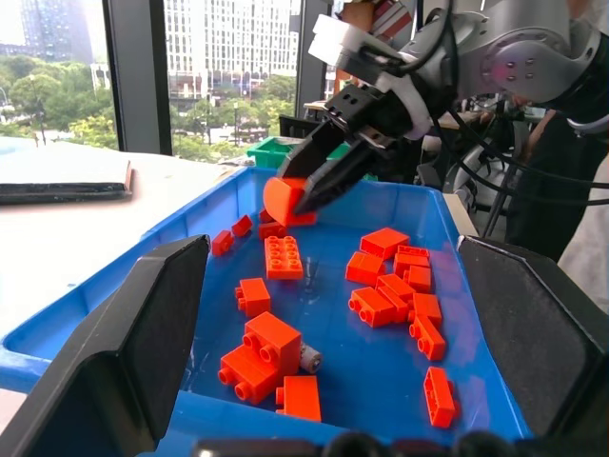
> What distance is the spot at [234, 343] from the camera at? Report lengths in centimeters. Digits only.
26.0
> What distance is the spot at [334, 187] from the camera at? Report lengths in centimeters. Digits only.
29.9
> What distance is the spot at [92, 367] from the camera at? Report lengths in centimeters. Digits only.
5.7
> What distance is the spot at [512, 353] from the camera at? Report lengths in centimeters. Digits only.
7.8
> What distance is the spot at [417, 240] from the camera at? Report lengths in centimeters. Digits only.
42.6
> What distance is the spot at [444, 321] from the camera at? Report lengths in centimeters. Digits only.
26.8
